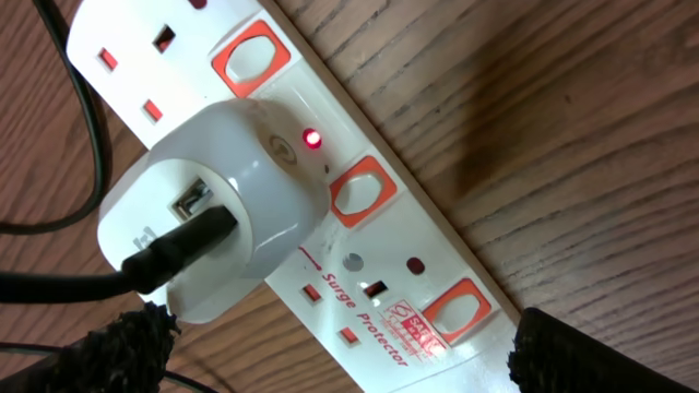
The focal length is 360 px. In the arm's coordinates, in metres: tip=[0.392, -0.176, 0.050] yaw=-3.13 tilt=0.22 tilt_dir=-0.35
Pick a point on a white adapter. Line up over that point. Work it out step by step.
White adapter: at (243, 186)
Where the gripper would land: (365, 264)
Gap right in the image ≈ -0.027 m
Gap up in the image ≈ 0.037 m
Image right, in the arm's axes = (cos(yaw), sin(yaw)) = (cos(-3.13), sin(-3.13)) = (-1.000, -0.012)
Image up, in the arm's axes = (-sin(yaw), cos(yaw)) = (0.012, -1.000)
Move = gap right * image right + gap up * image up = -0.027 * (-1.000, -0.012) + 0.037 * (0.012, -1.000) = (0.027, -0.037) m
Target = tip + move = (0.392, -0.176) + (0.027, -0.037) = (0.419, -0.213) m
Distance to move = sqrt(0.027^2 + (-0.037)^2) = 0.046 m
Lined up before moving (within 0.02 m)? 0.046 >= 0.02, so no
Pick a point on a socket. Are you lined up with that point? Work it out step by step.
Socket: at (371, 277)
Where the gripper would land: (365, 264)
Gap right in the image ≈ 0.002 m
Gap up in the image ≈ -0.005 m
Image right, in the arm's axes = (cos(yaw), sin(yaw)) = (cos(-3.13), sin(-3.13)) = (-1.000, -0.012)
Image up, in the arm's axes = (-sin(yaw), cos(yaw)) = (0.012, -1.000)
Move = gap right * image right + gap up * image up = 0.002 * (-1.000, -0.012) + (-0.005) * (0.012, -1.000) = (-0.002, 0.005) m
Target = tip + move = (0.392, -0.176) + (-0.002, 0.005) = (0.390, -0.171) m
Distance to move = sqrt((-0.002)^2 + 0.005^2) = 0.005 m
Lined up (within 0.02 m)? 0.005 < 0.02, so yes
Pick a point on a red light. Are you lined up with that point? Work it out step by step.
Red light: at (314, 139)
Where the gripper would land: (365, 264)
Gap right in the image ≈ -0.019 m
Gap up in the image ≈ 0.042 m
Image right, in the arm's axes = (cos(yaw), sin(yaw)) = (cos(-3.13), sin(-3.13)) = (-1.000, -0.012)
Image up, in the arm's axes = (-sin(yaw), cos(yaw)) = (0.012, -1.000)
Move = gap right * image right + gap up * image up = -0.019 * (-1.000, -0.012) + 0.042 * (0.012, -1.000) = (0.020, -0.042) m
Target = tip + move = (0.392, -0.176) + (0.020, -0.042) = (0.412, -0.218) m
Distance to move = sqrt(0.020^2 + (-0.042)^2) = 0.047 m
Lined up (within 0.02 m)? 0.047 >= 0.02, so no
